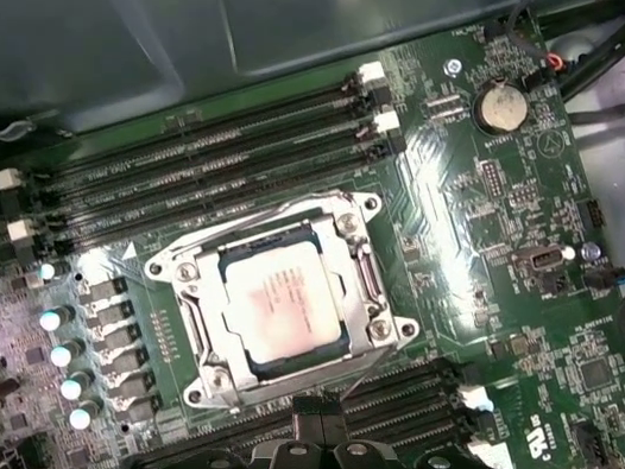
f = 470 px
The camera is separated from the motherboard @ x=506, y=321 by 20.8 cm.
The segment joining the point at x=130, y=144 and the motherboard @ x=506, y=321 has a length of 17.7 cm.
Measured in 3D, the distance from the point at x=591, y=219 to the point at x=38, y=30 is 21.6 cm.
The point at x=591, y=219 appears at a camera distance of 20.7 cm.
